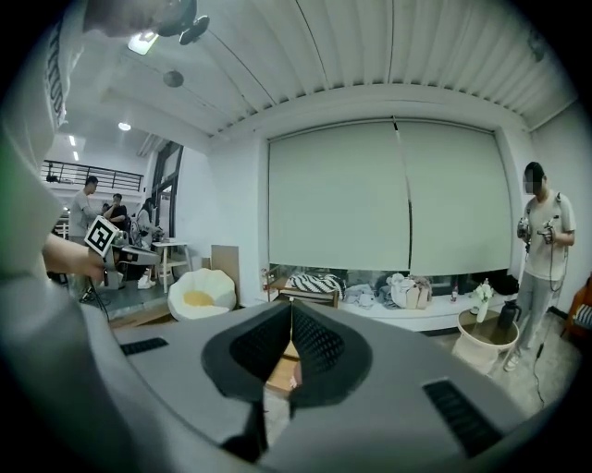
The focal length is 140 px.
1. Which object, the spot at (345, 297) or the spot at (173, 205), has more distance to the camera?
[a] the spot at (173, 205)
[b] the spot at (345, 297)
a
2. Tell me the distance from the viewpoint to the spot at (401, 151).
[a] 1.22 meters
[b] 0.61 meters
a
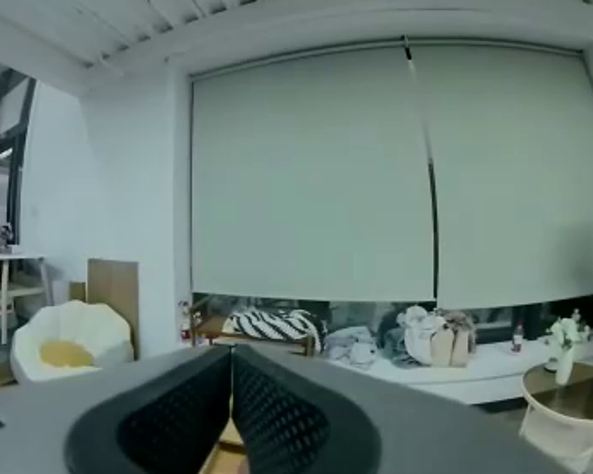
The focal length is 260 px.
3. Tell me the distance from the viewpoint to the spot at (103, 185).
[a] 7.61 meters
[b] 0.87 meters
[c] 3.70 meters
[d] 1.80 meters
d
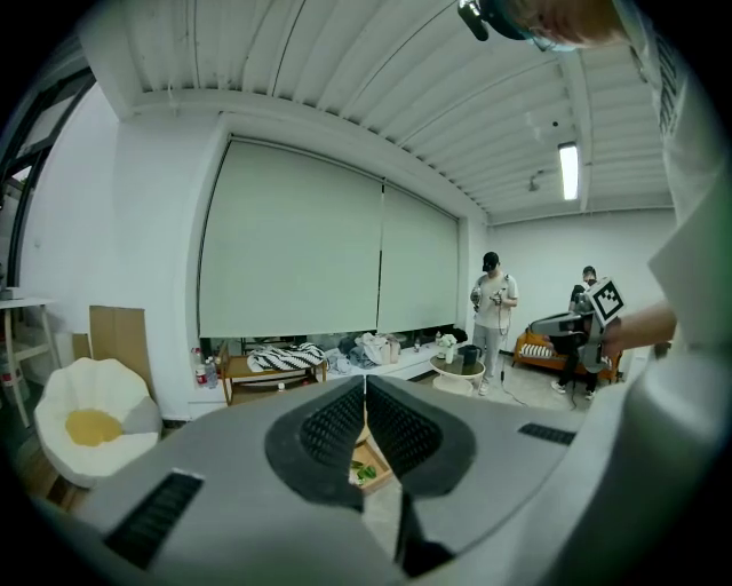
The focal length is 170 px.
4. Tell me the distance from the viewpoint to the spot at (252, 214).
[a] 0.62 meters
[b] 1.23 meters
b
